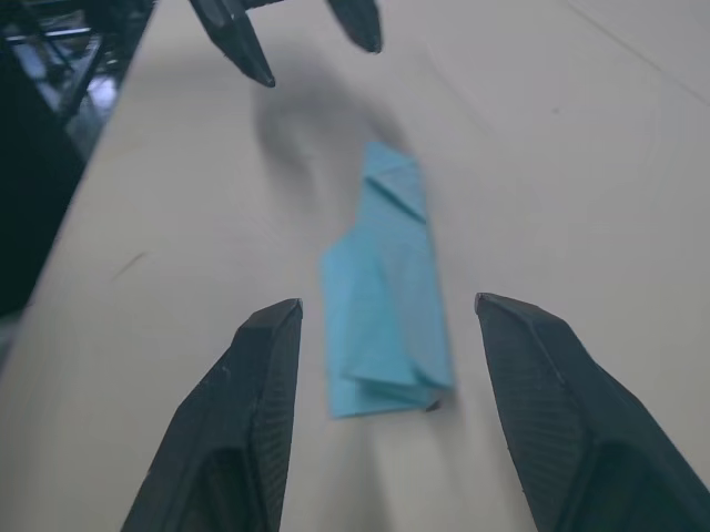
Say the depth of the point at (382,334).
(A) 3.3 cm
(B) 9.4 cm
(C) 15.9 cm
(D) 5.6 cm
(C) 15.9 cm

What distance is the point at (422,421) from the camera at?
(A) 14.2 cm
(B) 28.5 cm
(A) 14.2 cm

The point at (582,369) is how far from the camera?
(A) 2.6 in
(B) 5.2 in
(A) 2.6 in

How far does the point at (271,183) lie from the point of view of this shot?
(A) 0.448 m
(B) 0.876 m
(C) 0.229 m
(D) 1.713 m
(C) 0.229 m

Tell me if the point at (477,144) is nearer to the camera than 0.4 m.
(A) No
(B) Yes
(B) Yes

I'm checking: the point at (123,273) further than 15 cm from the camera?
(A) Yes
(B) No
(A) Yes

